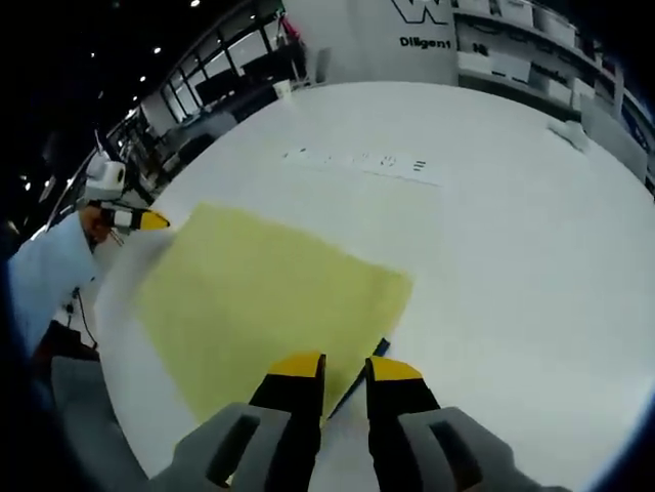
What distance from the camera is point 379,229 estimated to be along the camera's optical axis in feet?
0.682

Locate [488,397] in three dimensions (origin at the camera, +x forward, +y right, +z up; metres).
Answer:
(0.103, 0.106, -0.100)

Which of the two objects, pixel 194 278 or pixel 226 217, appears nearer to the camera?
pixel 194 278

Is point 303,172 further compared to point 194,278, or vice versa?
point 303,172

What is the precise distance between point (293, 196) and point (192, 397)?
26.7cm

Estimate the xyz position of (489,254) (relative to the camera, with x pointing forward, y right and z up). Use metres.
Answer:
(0.164, 0.136, 0.002)

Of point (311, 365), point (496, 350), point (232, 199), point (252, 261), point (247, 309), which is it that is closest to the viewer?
point (311, 365)

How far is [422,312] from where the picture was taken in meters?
0.154

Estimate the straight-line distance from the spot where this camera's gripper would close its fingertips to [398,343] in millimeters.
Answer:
36

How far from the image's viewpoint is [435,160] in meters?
0.253

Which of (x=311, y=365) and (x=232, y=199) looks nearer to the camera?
(x=311, y=365)

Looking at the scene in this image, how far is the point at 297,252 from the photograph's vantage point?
8.23 inches

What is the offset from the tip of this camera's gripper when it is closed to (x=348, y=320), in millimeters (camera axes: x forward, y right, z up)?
(31, -6, 8)

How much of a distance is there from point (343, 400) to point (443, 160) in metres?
0.297

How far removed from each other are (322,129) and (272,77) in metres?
2.358

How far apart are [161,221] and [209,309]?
18.7 cm

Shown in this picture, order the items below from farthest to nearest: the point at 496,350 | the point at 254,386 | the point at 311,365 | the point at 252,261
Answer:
the point at 252,261
the point at 254,386
the point at 496,350
the point at 311,365

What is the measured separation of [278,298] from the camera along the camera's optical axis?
184 millimetres

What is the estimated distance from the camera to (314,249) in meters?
0.206

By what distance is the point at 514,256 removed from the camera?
0.511 feet

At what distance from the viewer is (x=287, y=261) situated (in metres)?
0.205

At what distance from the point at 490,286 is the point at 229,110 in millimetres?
2260

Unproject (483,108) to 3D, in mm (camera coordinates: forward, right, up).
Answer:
(354, 356, 373)

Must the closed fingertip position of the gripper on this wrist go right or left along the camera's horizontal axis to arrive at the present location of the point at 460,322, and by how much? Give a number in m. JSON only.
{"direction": "right", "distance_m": 0.079}

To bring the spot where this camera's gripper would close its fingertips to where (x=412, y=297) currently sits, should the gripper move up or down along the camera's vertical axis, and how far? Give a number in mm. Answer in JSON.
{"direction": "up", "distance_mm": 23}

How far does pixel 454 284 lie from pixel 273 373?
0.485 feet

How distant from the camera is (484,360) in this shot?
120 mm
